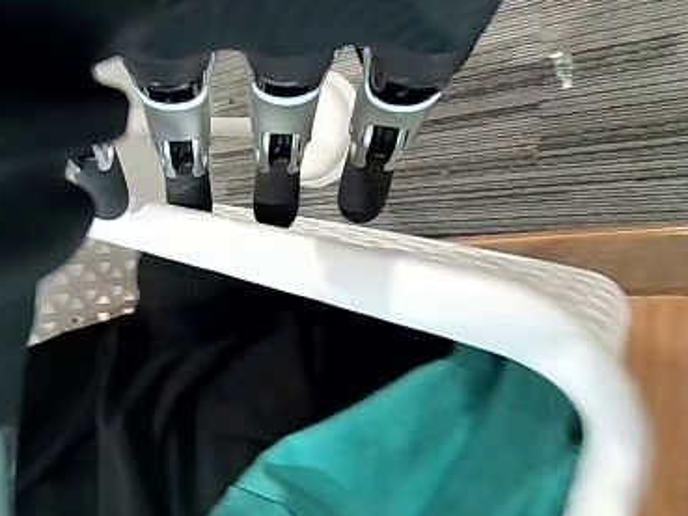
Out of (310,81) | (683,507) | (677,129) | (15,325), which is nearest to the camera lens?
(15,325)

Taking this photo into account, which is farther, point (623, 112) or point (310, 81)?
point (623, 112)

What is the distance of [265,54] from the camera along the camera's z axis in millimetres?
109

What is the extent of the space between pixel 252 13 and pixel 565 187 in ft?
1.992

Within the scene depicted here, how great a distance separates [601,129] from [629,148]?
0.099 feet

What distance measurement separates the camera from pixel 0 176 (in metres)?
0.049

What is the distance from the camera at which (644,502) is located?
0.243 meters

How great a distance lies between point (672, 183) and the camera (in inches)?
24.21

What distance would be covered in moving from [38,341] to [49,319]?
0.058ft

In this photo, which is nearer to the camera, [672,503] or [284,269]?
[284,269]

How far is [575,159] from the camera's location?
25.45 inches

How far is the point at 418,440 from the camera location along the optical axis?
0.212m

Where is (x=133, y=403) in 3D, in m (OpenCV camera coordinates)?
(-0.095, 0.066, 0.251)

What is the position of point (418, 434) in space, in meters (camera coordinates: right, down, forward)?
(0.026, 0.063, 0.213)

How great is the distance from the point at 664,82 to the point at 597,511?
1.793 feet

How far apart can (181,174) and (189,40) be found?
0.085 m

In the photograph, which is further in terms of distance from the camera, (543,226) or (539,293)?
(543,226)

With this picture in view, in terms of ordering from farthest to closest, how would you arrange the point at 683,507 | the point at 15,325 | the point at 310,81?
1. the point at 683,507
2. the point at 310,81
3. the point at 15,325

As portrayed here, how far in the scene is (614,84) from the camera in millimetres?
627

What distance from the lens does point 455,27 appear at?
0.104 meters

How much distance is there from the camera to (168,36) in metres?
0.085

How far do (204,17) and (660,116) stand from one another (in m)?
0.612

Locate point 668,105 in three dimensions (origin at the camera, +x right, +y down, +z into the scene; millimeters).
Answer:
(280, -130, 611)
